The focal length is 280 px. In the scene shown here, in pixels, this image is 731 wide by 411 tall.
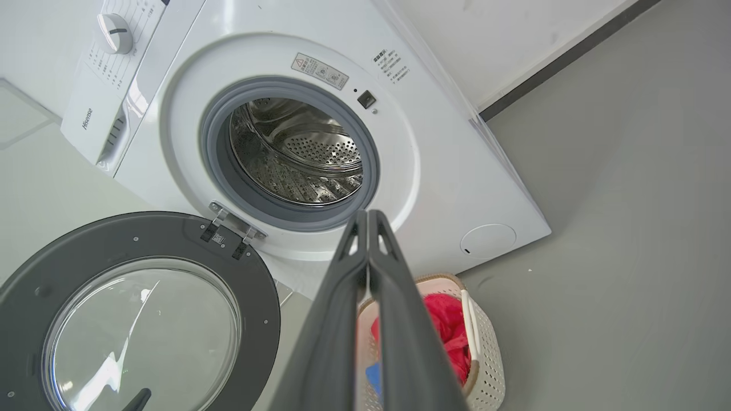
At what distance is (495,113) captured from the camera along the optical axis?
1000mm

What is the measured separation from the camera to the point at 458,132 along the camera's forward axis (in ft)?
1.447

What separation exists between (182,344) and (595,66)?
1.245 meters

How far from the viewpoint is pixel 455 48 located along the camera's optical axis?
882 millimetres

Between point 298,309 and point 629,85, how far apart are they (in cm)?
132.0

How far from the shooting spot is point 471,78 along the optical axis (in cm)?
93.6

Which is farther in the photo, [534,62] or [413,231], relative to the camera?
[534,62]

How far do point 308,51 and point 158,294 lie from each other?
1.618 ft

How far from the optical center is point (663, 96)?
59.2cm

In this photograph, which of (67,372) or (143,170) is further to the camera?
(143,170)

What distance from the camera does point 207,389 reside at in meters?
0.515

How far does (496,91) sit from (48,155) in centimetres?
155.7

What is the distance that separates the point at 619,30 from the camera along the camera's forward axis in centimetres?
80.3

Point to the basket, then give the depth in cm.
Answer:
(485,342), 45.0 cm

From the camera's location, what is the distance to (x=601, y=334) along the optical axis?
0.436 m

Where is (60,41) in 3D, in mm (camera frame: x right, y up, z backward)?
(-1015, 536, -879)

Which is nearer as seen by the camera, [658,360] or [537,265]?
[658,360]

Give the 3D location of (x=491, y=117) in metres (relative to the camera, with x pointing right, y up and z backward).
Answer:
(0.463, 0.305, -1.014)
